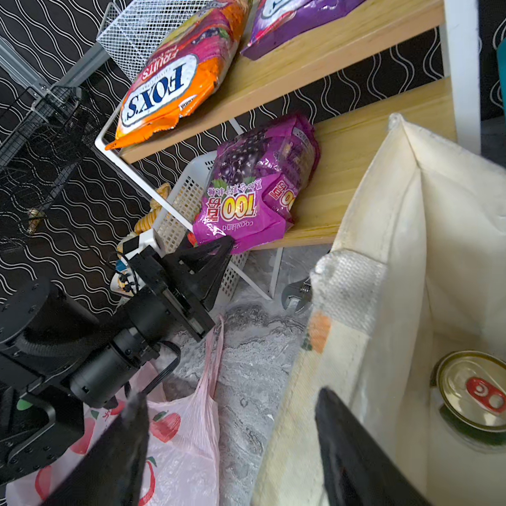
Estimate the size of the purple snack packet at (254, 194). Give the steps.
Actual span ≈ 16.2 cm
Endpoints: (236, 254), (279, 118)
Apparent span = √((279 - 236)² + (254 - 118)²) = 143 px
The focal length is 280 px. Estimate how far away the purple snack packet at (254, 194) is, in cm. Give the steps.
Depth = focal length · actual span / apparent span = 280 · 16.2 / 143 = 31.7 cm
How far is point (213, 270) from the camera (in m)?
0.296
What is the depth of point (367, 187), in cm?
16.3
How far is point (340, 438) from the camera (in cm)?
7.4
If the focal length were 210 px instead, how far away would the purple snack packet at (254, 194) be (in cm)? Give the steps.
Depth = focal length · actual span / apparent span = 210 · 16.2 / 143 = 23.8 cm
